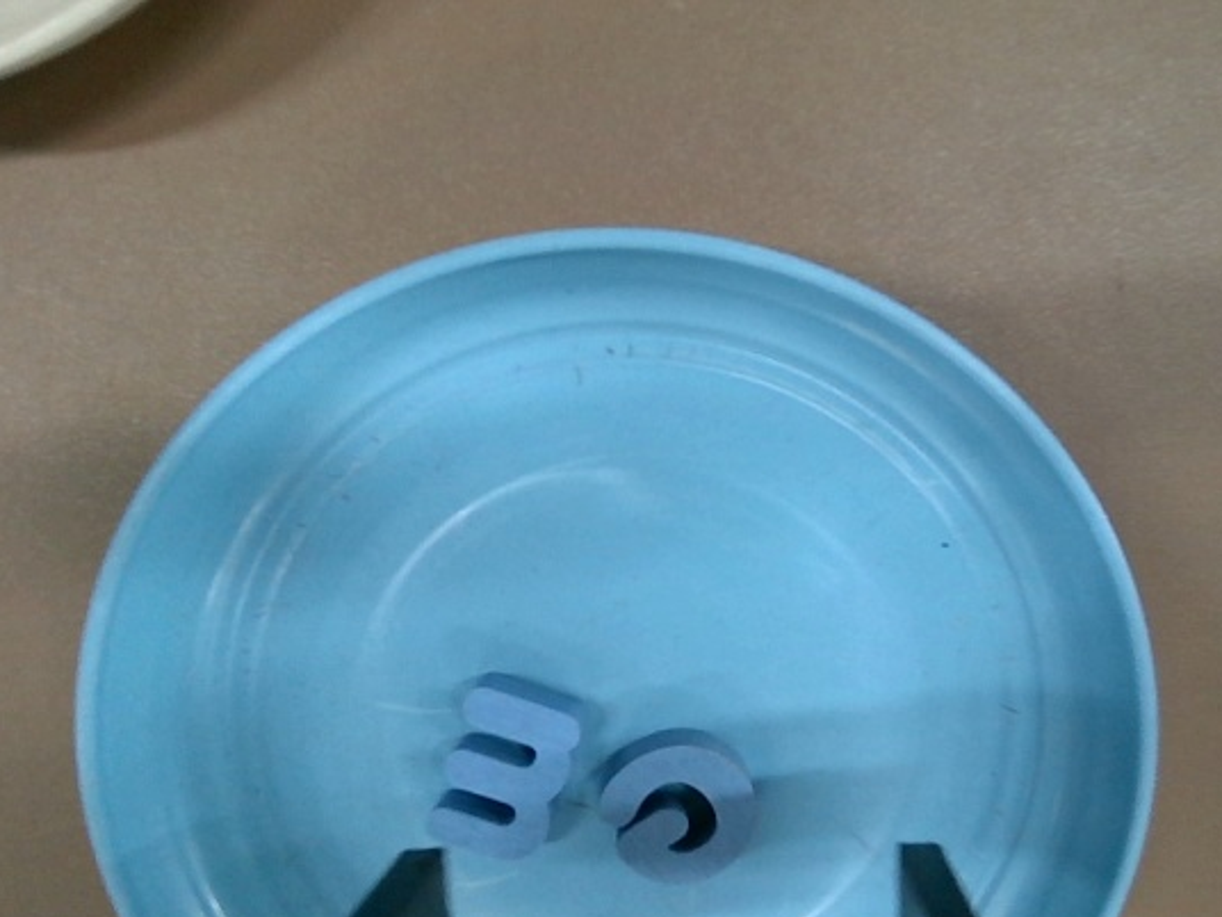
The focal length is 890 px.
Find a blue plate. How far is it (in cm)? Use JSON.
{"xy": [671, 477], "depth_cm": 17.1}
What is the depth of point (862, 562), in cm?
17.6
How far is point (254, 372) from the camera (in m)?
0.14
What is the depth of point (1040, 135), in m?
0.17
